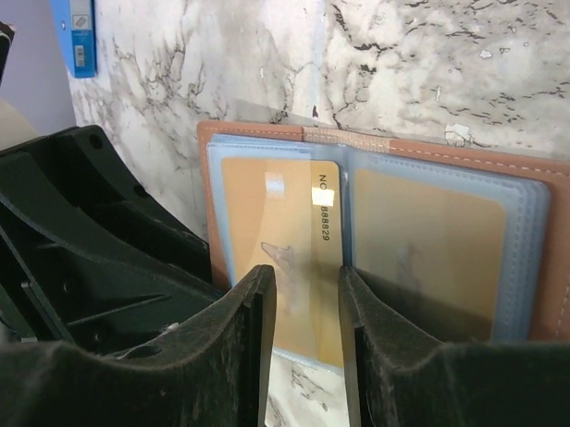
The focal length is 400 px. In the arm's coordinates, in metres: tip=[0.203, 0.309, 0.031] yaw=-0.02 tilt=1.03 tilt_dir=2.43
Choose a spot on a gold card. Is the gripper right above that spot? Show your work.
Gold card: pixel (280, 191)
Where the gripper would land: (320, 270)
Error right in the picture ≈ -0.016 m
Error up in the picture ≈ 0.030 m
Picture right, in the arm's axes = (cos(yaw), sin(yaw)) = (cos(-0.02), sin(-0.02)) = (1.000, -0.020)
Picture up, in the arm's axes = (-sin(yaw), cos(yaw)) = (0.020, 1.000)
Move = error right · picture right + error up · picture up = -0.016 · (1.000, -0.020) + 0.030 · (0.020, 1.000) = (-0.015, 0.030) m
Goal = tip + move = (0.203, 0.309) + (-0.015, 0.030) = (0.188, 0.339) m
Distance to move = √((-0.015)² + 0.030²) = 0.034 m
Lined up (within 0.02 m)? 0.034 ≥ 0.02, so no
